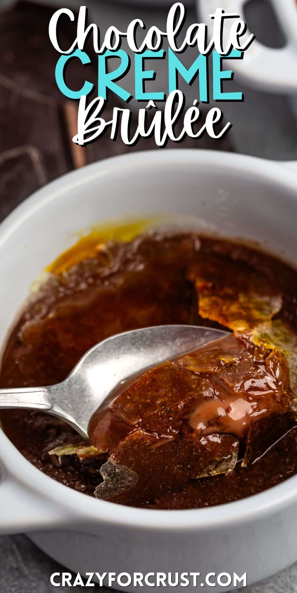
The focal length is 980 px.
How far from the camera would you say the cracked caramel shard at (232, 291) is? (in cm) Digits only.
26.4

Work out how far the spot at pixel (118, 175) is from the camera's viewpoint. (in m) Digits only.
0.255

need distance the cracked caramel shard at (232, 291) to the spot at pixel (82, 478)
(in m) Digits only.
0.067

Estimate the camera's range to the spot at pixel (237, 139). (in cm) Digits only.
34.3

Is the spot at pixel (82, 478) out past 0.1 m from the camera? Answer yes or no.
yes

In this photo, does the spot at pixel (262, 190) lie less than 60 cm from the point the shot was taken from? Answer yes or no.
yes

